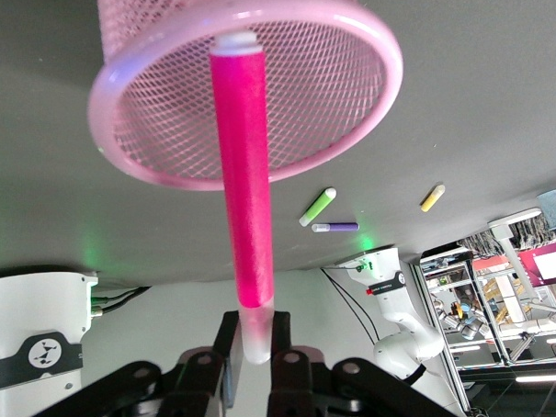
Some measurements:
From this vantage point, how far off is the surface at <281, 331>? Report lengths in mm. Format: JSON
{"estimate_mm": 140}
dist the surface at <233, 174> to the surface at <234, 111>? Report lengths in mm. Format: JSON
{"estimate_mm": 22}
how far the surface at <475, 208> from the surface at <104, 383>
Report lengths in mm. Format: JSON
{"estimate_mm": 1015}
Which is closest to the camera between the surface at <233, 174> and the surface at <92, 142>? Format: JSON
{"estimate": "surface at <233, 174>"}
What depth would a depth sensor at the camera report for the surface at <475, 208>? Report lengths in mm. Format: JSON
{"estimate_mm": 939}
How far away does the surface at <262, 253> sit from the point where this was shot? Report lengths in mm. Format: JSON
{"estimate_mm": 139}
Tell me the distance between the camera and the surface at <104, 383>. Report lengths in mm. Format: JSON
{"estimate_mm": 106}
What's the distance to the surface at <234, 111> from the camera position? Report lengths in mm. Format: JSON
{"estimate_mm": 102}
